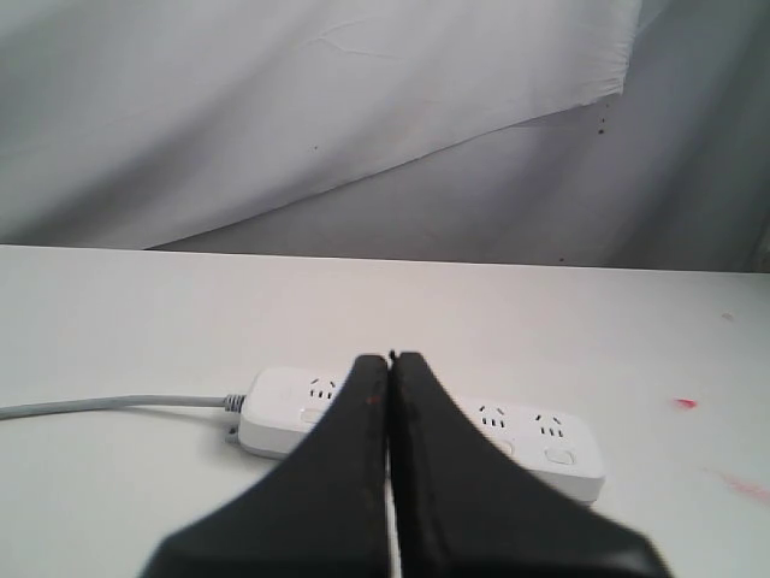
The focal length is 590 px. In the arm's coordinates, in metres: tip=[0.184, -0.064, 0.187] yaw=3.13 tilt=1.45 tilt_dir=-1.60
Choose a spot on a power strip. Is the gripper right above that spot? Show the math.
Power strip: at (542, 449)
Spot straight below the gripper: below the picture
Offset right in the picture: about 0.144 m
Offset up in the picture: about 0.206 m
Picture right, in the arm's axes = (cos(yaw), sin(yaw)) = (cos(3.13), sin(3.13)) = (-1.000, 0.012)
Picture up, in the arm's axes = (-sin(yaw), cos(yaw)) = (-0.012, -1.000)
Move = offset right * picture right + offset up * picture up = 0.144 * (-1.000, 0.012) + 0.206 * (-0.012, -1.000) = (-0.146, -0.204) m
New position = tip + move = (0.184, -0.064) + (-0.146, -0.204) = (0.038, -0.268) m
Distance to move = sqrt((-0.146)^2 + (-0.204)^2) = 0.251 m
Lined up (within 0.02 m)? 0.251 >= 0.02, so no
